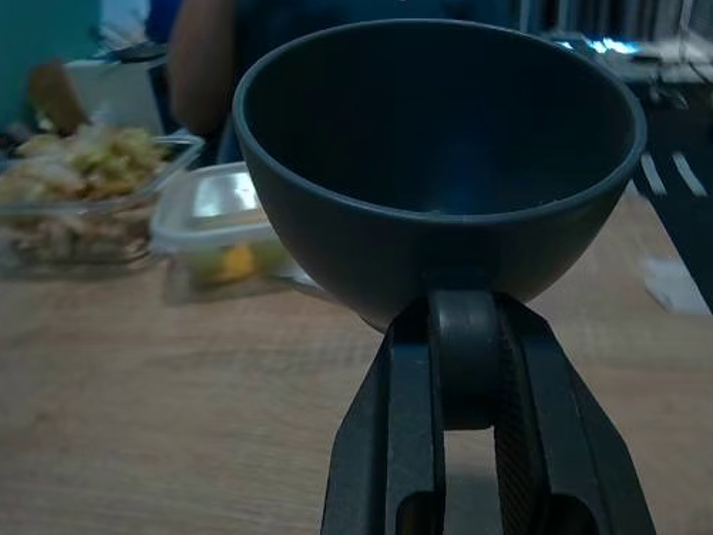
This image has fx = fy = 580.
Q1. the surface at x=581, y=87 or the surface at x=238, y=411 nearer to camera
Return JSON.
A1. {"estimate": "surface at x=581, y=87"}

Q2. Distance from camera: which is greater, the surface at x=642, y=325 or the surface at x=473, y=282? Return JSON.
A2. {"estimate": "surface at x=642, y=325"}

Q3. I'm trying to figure out if the surface at x=244, y=518 or the surface at x=572, y=319 is closer to the camera. Which? Return JSON.
A3. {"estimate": "surface at x=244, y=518"}

Q4. For the log: distance between the surface at x=101, y=236 and the surface at x=244, y=518 in mm? Return JSON.
A4. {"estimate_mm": 258}

Q5. Looking at this photo, what's the depth of the surface at x=101, y=236 in mm? Return JSON.
A5. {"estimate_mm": 422}

Q6. how far apart the surface at x=581, y=87 and the surface at x=642, y=325
(Unit: mm) Return JSON.
A6. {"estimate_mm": 216}

